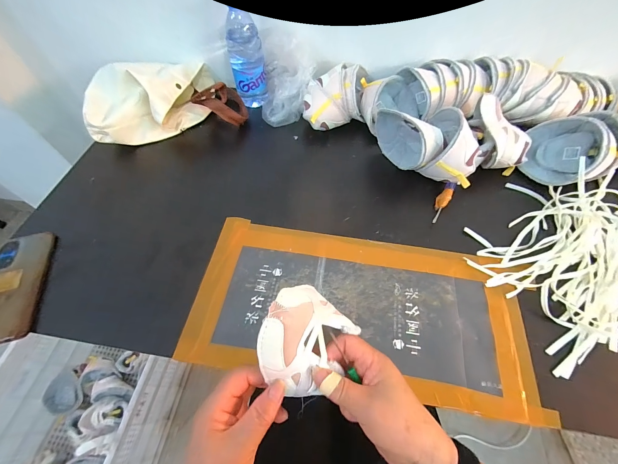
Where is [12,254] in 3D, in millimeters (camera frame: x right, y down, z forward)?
(-455, 35, 415)

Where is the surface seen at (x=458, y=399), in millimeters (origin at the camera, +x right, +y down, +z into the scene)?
(172, 192, 312)

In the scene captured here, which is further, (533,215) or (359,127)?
(359,127)

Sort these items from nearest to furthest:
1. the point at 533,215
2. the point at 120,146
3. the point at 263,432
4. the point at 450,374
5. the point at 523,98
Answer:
the point at 263,432 < the point at 450,374 < the point at 533,215 < the point at 523,98 < the point at 120,146

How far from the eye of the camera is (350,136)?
22.43 inches

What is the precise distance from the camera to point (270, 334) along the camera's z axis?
0.825 feet

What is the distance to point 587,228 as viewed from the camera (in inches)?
16.28

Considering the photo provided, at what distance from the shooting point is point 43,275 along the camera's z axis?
40.4 cm

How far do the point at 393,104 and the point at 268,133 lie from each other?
27.3 cm

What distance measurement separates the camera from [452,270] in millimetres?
392

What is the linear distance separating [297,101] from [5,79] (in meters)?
0.80

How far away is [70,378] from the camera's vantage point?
0.92m

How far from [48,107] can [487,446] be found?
164.7cm

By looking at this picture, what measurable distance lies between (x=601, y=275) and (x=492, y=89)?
357 mm

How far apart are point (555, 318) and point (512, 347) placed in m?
0.07

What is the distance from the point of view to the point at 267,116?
0.58 meters

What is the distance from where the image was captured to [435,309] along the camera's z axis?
0.36 m

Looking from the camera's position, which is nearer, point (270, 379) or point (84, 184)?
point (270, 379)

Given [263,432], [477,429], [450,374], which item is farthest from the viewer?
[477,429]

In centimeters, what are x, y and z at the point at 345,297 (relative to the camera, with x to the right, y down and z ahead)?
(5.1, 9.1, 37.6)

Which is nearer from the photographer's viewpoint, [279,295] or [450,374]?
[279,295]

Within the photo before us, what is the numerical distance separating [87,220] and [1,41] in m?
0.66

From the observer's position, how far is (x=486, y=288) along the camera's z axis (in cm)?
37.8
